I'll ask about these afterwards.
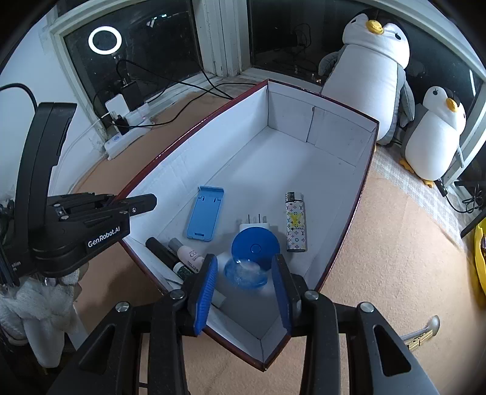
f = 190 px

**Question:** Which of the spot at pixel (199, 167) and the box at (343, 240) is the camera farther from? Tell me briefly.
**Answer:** Farther: the spot at pixel (199, 167)

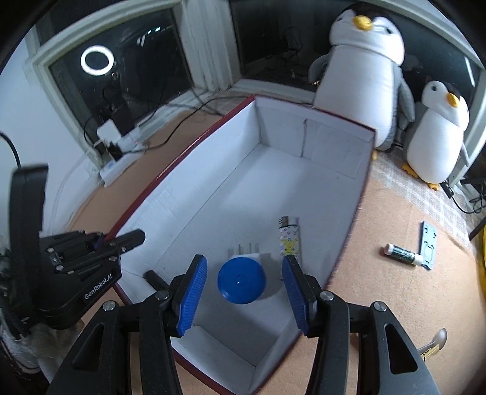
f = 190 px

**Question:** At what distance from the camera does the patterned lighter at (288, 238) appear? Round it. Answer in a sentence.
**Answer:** I'd say 22 cm.

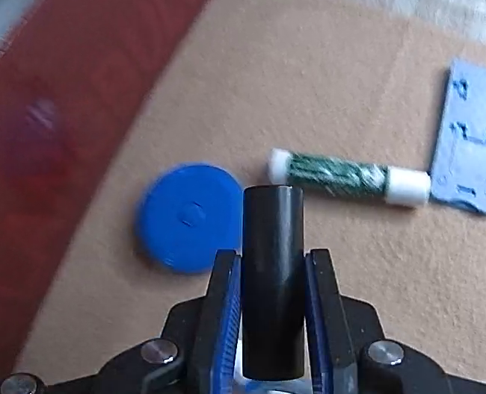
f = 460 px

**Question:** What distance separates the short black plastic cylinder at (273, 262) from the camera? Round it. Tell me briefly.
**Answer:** 12 cm or so.

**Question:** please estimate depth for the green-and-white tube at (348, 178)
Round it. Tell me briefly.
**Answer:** Approximately 20 cm.

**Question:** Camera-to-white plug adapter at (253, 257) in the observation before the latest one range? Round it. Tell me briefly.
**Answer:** Roughly 20 cm.

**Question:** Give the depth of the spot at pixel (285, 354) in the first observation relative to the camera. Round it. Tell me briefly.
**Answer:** Approximately 16 cm.

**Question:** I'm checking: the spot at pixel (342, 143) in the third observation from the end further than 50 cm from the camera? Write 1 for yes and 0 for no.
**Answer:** 0

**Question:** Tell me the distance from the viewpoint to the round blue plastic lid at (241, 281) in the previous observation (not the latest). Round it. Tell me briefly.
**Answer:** Around 18 cm.

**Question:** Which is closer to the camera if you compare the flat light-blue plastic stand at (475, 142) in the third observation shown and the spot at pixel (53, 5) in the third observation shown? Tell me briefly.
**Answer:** The spot at pixel (53, 5) in the third observation shown.

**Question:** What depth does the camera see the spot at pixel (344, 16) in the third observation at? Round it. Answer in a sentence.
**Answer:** It's roughly 24 cm from the lens.

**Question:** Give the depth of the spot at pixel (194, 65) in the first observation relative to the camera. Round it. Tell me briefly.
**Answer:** 45 cm or so.

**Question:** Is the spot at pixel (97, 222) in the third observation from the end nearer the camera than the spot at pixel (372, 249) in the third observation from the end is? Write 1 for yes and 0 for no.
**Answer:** 1

